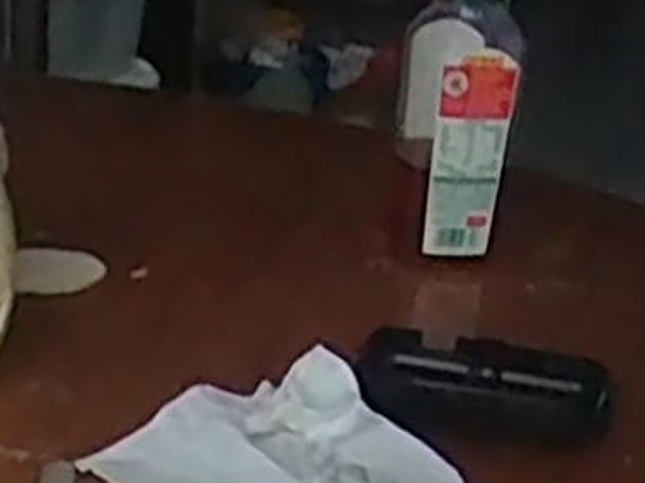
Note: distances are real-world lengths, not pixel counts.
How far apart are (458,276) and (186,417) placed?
0.808ft

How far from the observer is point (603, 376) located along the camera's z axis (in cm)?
58.4

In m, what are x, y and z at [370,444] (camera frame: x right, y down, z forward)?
(0.019, 0.079, 0.516)

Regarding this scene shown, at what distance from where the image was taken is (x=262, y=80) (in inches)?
115.89

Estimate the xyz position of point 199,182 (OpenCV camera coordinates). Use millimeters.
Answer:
(-74, -36, 818)

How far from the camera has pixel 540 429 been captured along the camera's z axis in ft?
1.883

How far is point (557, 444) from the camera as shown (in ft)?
1.864

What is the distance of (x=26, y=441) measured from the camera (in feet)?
1.797

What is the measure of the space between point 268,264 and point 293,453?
22.6 cm

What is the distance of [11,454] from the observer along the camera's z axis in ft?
1.760

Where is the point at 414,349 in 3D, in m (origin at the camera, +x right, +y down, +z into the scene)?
(0.042, 0.050, 0.606)

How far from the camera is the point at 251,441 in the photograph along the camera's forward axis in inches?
21.16

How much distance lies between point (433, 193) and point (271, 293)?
10.5cm

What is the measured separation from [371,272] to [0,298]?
0.241 meters

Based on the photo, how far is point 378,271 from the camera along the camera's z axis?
73.2cm

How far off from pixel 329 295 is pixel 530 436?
0.194 meters

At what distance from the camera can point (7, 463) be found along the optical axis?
532 millimetres

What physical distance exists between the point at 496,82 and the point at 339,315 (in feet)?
0.506
